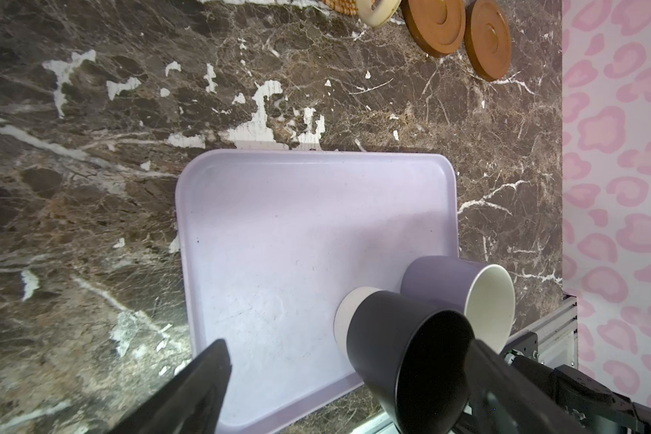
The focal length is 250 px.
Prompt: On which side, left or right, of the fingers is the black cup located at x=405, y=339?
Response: right

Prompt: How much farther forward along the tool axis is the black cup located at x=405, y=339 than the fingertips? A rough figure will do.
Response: approximately 5 cm

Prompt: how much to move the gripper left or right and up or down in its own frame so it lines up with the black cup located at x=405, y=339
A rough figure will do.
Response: right by 4 cm, down by 6 cm

